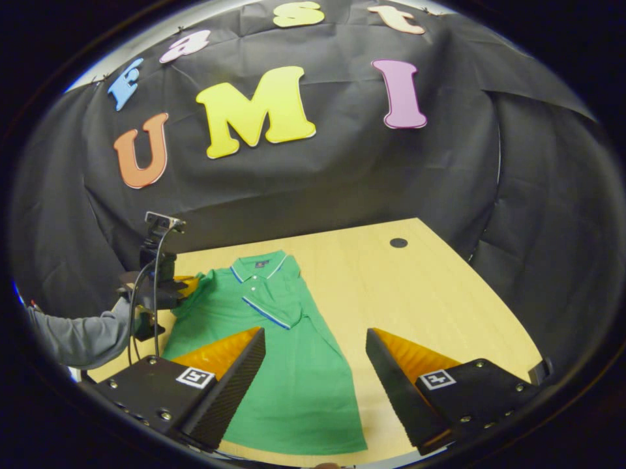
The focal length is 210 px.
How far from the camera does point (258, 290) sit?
1.621ft

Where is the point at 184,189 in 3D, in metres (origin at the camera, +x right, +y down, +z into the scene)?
(-0.462, -0.187, 0.631)

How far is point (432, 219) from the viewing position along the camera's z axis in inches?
27.95

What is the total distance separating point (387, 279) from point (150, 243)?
51.7 centimetres

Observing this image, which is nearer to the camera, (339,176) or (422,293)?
(422,293)

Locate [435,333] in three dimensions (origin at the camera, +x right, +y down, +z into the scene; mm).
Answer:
(231, 211, 301)

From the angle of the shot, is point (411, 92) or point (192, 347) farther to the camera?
point (411, 92)

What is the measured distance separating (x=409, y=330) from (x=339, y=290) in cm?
19.2

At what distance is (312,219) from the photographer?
71.0cm

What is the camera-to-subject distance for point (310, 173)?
0.63 metres

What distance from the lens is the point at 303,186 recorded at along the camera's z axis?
65.0 centimetres

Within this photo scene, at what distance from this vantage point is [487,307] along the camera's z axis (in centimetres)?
30.6

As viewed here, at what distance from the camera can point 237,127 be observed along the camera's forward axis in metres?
0.55

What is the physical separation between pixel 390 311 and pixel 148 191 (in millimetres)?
919

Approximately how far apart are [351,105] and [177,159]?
0.62 m

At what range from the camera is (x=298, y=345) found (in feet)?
1.12

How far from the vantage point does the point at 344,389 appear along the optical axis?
0.800 ft

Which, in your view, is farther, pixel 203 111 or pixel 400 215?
pixel 400 215

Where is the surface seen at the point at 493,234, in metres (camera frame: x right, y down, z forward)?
(0.775, -0.009, 0.645)

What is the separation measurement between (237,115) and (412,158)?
0.59 meters

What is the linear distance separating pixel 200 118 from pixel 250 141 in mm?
219
